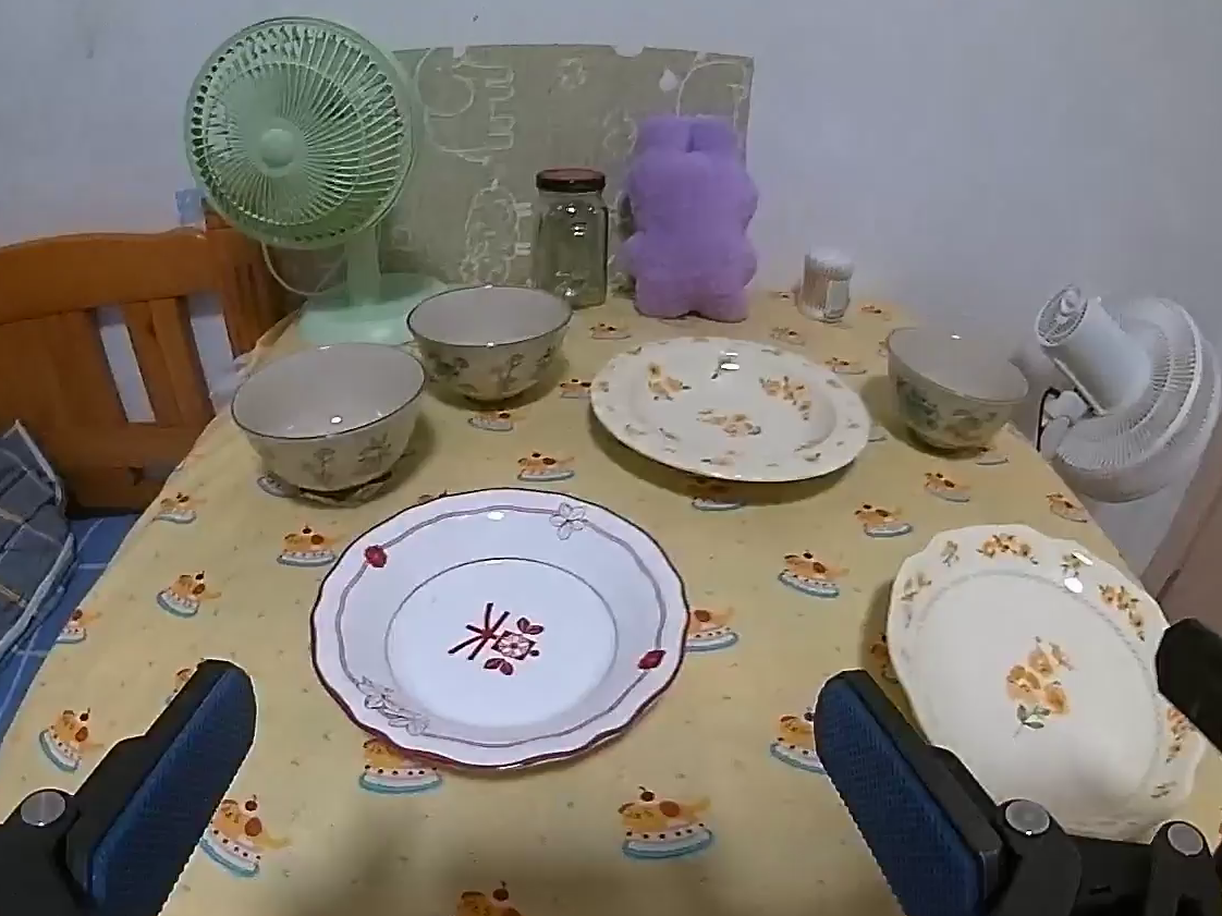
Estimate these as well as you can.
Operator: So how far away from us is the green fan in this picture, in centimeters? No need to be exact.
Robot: 46
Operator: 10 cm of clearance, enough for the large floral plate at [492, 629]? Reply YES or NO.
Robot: NO
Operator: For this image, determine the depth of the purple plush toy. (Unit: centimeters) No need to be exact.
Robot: 63
